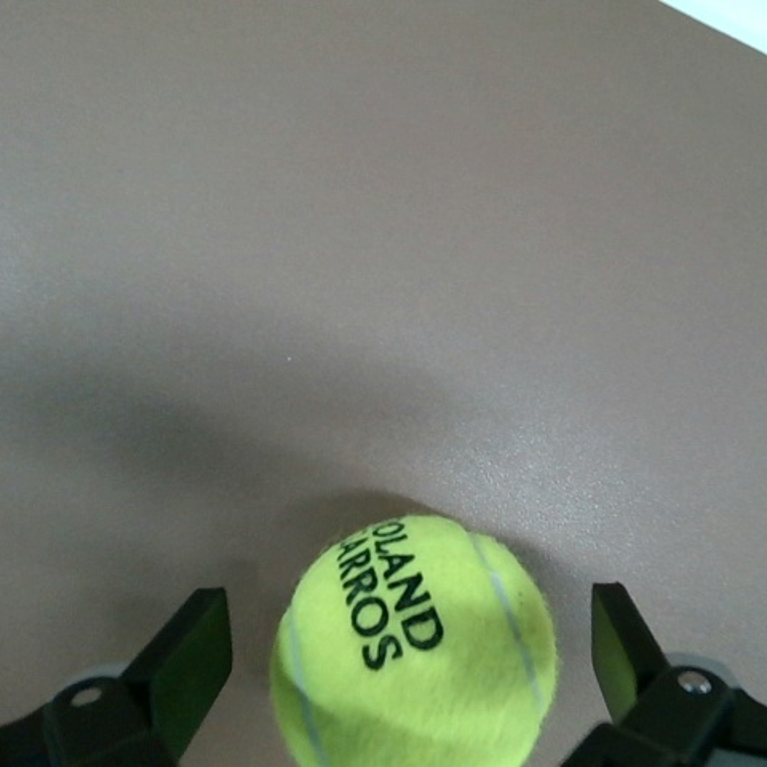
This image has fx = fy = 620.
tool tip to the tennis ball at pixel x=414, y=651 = 0.04 meters
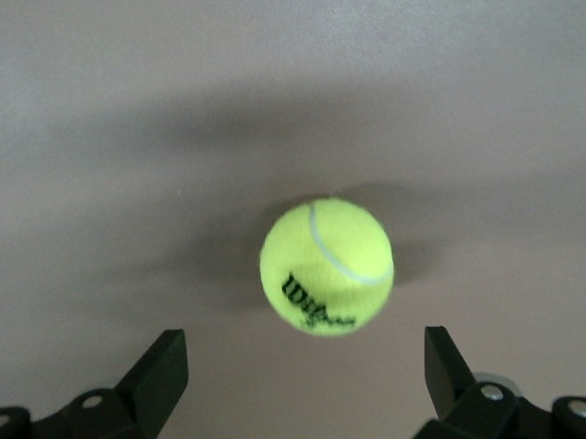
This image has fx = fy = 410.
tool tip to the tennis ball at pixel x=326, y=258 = 0.04 meters
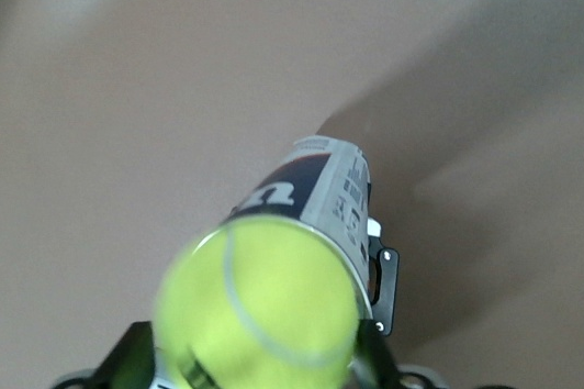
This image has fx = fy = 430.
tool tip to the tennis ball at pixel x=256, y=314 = 0.04 meters
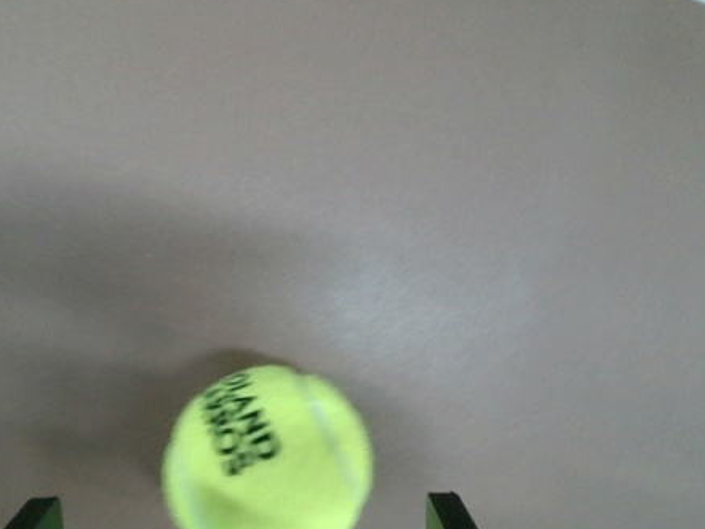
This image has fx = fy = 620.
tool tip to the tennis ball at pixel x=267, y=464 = 0.02 meters
